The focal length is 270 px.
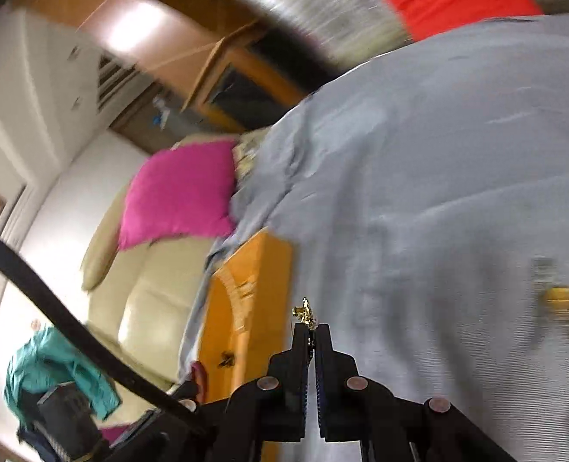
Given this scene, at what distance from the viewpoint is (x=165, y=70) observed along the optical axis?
903 mm

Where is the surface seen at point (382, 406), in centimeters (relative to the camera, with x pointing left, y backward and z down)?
(-2.7, -5.9, 4.9)

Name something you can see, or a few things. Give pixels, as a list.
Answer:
- gold ornament (305, 313)

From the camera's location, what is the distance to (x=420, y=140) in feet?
1.202

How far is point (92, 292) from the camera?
0.758m

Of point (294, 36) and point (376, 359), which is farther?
point (294, 36)

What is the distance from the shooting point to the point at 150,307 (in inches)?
27.26

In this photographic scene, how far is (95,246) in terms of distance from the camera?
77.0 centimetres

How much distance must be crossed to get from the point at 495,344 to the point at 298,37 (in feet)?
3.529

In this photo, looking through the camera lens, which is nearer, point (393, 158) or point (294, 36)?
point (393, 158)

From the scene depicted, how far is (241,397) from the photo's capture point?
0.225ft

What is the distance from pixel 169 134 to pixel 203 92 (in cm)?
394.9

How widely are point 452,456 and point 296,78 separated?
105.4 centimetres

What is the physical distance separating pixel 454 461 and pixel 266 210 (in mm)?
645

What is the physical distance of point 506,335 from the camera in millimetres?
138

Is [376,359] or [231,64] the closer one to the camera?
[376,359]

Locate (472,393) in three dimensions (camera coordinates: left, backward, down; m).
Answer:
(-0.141, -0.135, 0.119)

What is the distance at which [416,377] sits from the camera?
0.184 meters
